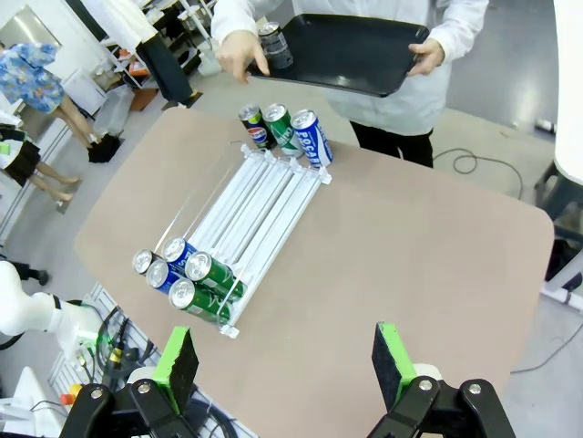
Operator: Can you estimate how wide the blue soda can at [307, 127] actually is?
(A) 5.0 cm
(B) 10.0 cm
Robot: (A)
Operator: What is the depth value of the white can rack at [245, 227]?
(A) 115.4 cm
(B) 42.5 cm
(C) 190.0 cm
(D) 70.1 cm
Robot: (D)
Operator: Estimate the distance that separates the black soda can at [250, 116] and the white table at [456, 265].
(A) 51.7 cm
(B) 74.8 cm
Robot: (A)
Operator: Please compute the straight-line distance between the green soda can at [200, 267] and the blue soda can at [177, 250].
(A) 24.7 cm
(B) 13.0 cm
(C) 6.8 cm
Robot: (C)
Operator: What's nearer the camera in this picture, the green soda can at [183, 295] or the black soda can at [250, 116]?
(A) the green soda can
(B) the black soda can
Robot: (A)
